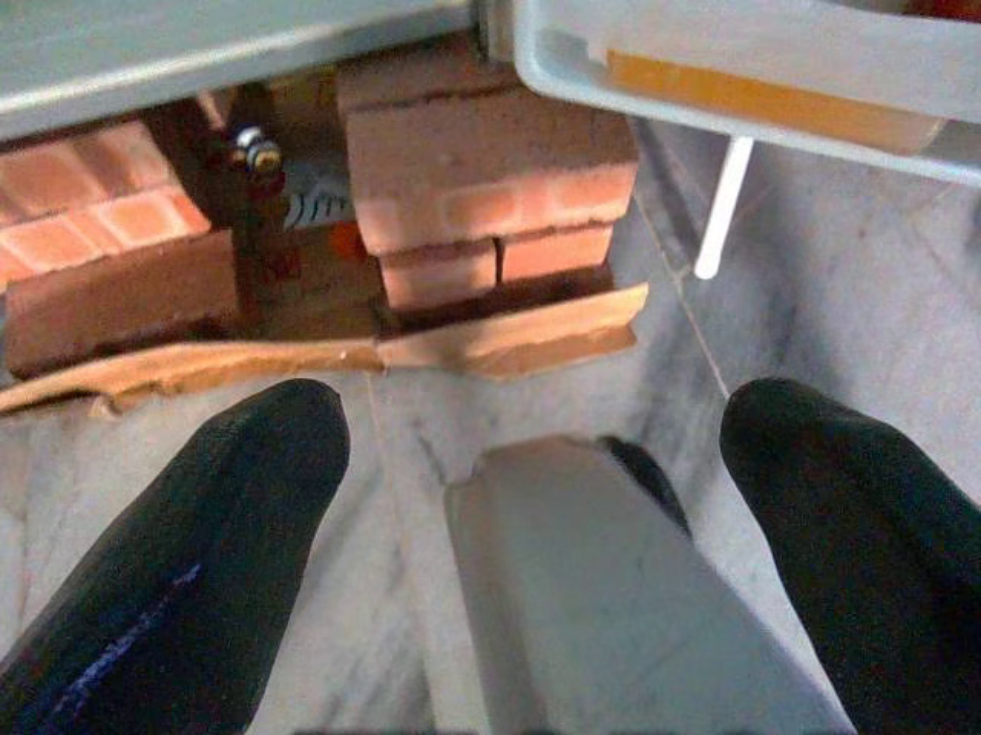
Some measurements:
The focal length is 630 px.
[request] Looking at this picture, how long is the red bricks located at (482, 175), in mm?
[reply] 204 millimeters
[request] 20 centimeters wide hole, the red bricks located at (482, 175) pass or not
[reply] yes
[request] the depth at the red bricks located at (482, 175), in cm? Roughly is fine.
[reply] 44 centimeters
